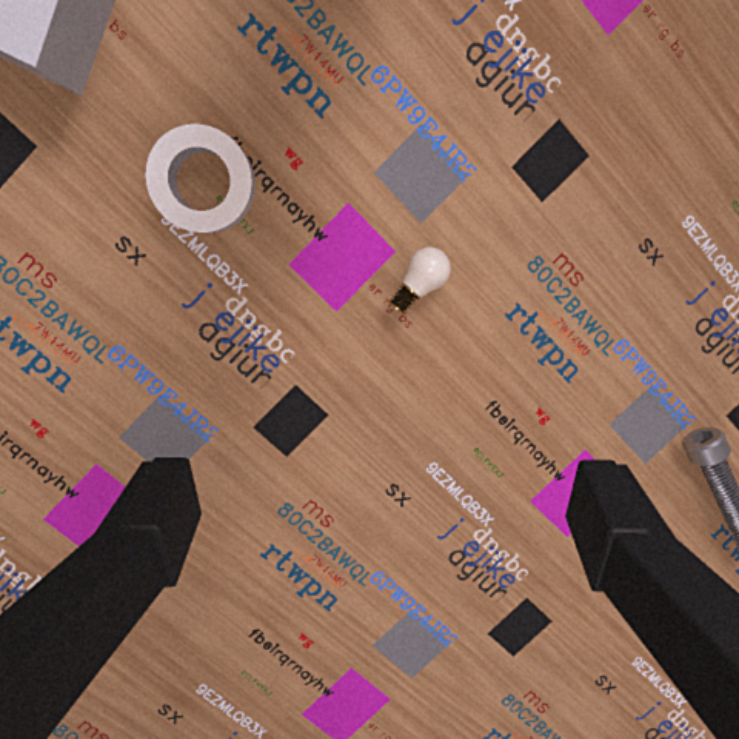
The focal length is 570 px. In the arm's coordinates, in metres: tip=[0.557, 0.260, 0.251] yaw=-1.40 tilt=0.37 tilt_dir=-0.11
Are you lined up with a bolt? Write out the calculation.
Bolt: pixel (724, 487)
Spot straight below the gripper: (343, 333)
Error right in the picture ≈ 0.242 m
Error up in the picture ≈ -0.100 m
Picture right, in the arm's axes = (cos(yaw), sin(yaw)) = (cos(-1.40), sin(-1.40)) = (0.170, -0.985)
Picture up, in the arm's axes = (-sin(yaw), cos(yaw)) = (0.985, 0.170)
Move = error right · picture right + error up · picture up = 0.242 · (0.170, -0.985) + (-0.100) · (0.985, 0.170) = (-0.057, -0.255) m
Goal = tip + move = (0.557, 0.260) + (-0.057, -0.255) = (0.500, 0.005) m
Length of the move = √((-0.057)² + (-0.255)²) = 0.261 m
Lined up (within 0.02 m)? 0.261 ≥ 0.02, so no
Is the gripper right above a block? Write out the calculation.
Block: pixel (31, 33)
Spot straight below the gripper: (343, 333)
Error right in the picture ≈ -0.137 m
Error up in the picture ≈ 0.142 m
Picture right, in the arm's axes = (cos(yaw), sin(yaw)) = (cos(-1.40), sin(-1.40)) = (0.170, -0.985)
Picture up, in the arm's axes = (-sin(yaw), cos(yaw)) = (0.985, 0.170)
Move = error right · picture right + error up · picture up = -0.137 · (0.170, -0.985) + 0.142 · (0.985, 0.170) = (0.117, 0.159) m
Goal = tip + move = (0.557, 0.260) + (0.117, 0.159) = (0.674, 0.419) m
Length of the move = √(0.117² + 0.159²) = 0.197 m
Lined up (within 0.02 m)? 0.197 ≥ 0.02, so no
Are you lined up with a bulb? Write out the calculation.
Bulb: pixel (422, 277)
Spot straight below the gripper: (343, 333)
Error right in the picture ≈ 0.043 m
Error up in the picture ≈ 0.034 m
Picture right, in the arm's axes = (cos(yaw), sin(yaw)) = (cos(-1.40), sin(-1.40)) = (0.170, -0.985)
Picture up, in the arm's axes = (-sin(yaw), cos(yaw)) = (0.985, 0.170)
Move = error right · picture right + error up · picture up = 0.043 · (0.170, -0.985) + 0.034 · (0.985, 0.170) = (0.041, -0.037) m
Goal = tip + move = (0.557, 0.260) + (0.041, -0.037) = (0.598, 0.223) m
Length of the move = √(0.041² + (-0.037)²) = 0.055 m
Lined up (within 0.02 m)? 0.055 ≥ 0.02, so no
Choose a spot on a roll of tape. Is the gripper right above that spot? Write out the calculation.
Roll of tape: pixel (168, 170)
Spot straight below the gripper: (343, 333)
Error right in the picture ≈ -0.090 m
Error up in the picture ≈ 0.091 m
Picture right, in the arm's axes = (cos(yaw), sin(yaw)) = (cos(-1.40), sin(-1.40)) = (0.170, -0.985)
Picture up, in the arm's axes = (-sin(yaw), cos(yaw)) = (0.985, 0.170)
Move = error right · picture right + error up · picture up = -0.090 · (0.170, -0.985) + 0.091 · (0.985, 0.170) = (0.074, 0.104) m
Goal = tip + move = (0.557, 0.260) + (0.074, 0.104) = (0.631, 0.364) m
Length of the move = √(0.074² + 0.104²) = 0.128 m
Lined up (within 0.02 m)? 0.128 ≥ 0.02, so no
